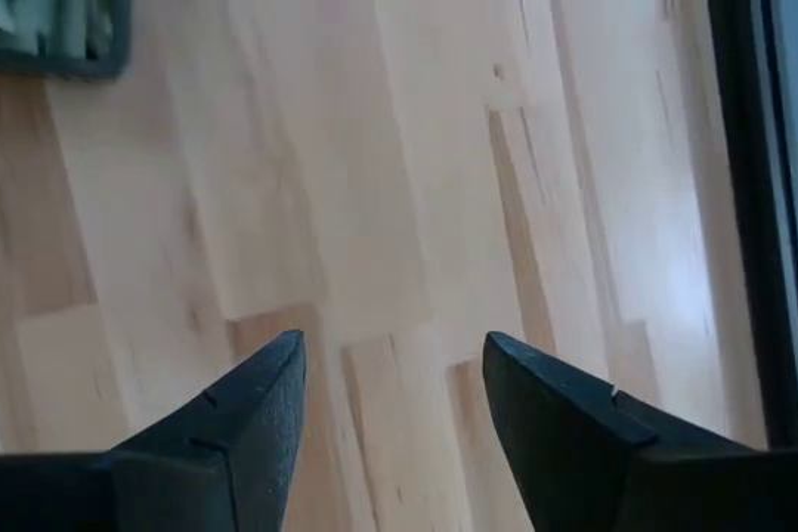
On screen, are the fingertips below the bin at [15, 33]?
Yep.
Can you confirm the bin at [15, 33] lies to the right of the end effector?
nope
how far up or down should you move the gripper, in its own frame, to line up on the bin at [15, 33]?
71mm up.
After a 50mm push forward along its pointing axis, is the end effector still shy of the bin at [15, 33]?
yep
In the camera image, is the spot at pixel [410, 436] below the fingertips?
Yep.
